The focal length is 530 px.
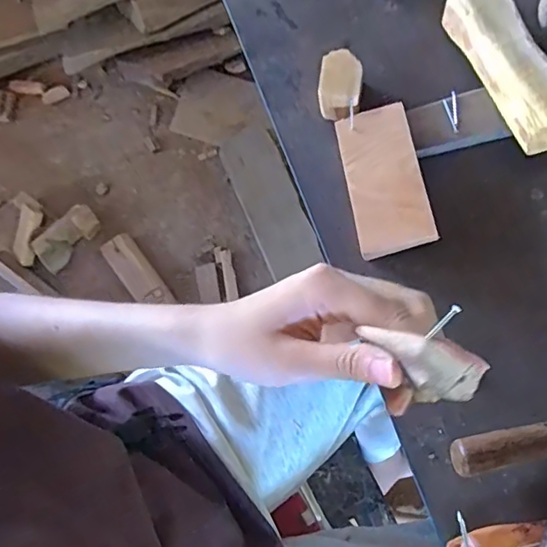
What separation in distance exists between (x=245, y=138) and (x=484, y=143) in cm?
87.7

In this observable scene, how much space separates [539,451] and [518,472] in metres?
0.038

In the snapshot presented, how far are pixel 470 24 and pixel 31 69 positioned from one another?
1242 mm

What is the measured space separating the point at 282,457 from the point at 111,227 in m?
1.010

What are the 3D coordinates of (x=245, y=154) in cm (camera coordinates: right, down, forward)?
(-5.3, -26.5, 133.7)

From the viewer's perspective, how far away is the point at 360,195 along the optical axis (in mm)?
510

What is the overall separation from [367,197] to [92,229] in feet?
3.309

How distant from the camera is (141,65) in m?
1.407

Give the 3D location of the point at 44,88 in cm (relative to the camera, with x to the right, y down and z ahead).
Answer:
(-53.8, -42.9, 149.9)

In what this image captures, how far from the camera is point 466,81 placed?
560mm

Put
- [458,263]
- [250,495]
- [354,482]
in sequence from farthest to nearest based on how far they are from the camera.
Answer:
[354,482], [458,263], [250,495]

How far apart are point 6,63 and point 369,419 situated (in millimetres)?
1266

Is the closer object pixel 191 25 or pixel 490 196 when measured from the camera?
pixel 490 196

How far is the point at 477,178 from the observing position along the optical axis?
0.523m

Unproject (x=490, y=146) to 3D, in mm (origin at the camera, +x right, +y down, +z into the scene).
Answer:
(213, -121, 522)

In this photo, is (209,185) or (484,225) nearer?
(484,225)

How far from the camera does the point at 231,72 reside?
57.67 inches

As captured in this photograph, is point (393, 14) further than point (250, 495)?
Yes

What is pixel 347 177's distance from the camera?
1.699 feet

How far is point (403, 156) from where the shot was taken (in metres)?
0.497

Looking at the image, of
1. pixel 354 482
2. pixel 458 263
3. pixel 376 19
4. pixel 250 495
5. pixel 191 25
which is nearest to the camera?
pixel 250 495

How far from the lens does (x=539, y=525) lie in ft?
1.343

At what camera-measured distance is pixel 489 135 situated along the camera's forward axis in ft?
1.702
